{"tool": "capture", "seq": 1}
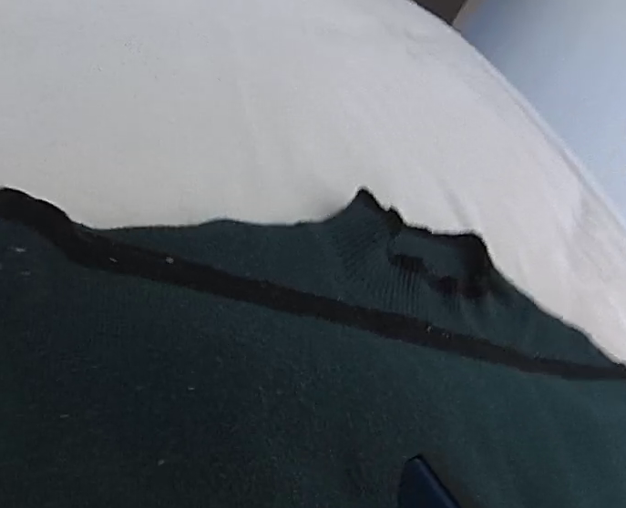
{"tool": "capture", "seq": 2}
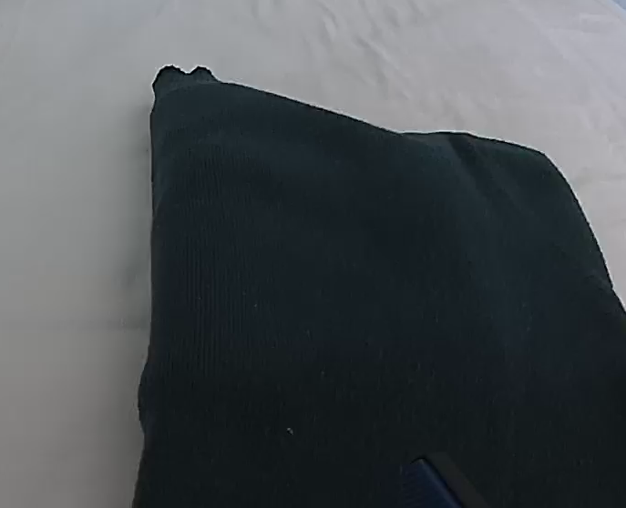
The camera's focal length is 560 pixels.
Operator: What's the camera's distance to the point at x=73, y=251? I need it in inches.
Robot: It's roughly 10.6 inches from the lens.
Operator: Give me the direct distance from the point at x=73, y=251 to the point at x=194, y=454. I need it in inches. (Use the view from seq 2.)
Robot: 5.4 inches
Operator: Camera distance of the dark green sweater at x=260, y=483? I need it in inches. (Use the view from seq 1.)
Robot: 5.9 inches from the camera.
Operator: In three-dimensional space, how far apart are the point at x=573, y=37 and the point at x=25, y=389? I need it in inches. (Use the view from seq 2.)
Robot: Close to 27.0 inches.
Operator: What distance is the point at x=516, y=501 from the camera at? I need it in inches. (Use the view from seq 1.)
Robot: 8.2 inches from the camera.
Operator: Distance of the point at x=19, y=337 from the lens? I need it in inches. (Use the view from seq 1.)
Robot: 5.6 inches, roughly.
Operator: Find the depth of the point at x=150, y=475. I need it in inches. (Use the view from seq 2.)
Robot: The camera is 7.0 inches from the point at x=150, y=475.
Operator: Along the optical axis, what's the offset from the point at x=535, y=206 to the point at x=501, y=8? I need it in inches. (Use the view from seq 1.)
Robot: Roughly 54.3 inches.
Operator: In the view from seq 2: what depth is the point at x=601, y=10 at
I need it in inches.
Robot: About 28.5 inches from the camera.
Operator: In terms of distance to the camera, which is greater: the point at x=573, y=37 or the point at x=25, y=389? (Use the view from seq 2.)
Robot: Probably the point at x=573, y=37.
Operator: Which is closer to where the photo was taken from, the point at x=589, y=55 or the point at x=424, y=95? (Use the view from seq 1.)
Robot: the point at x=424, y=95
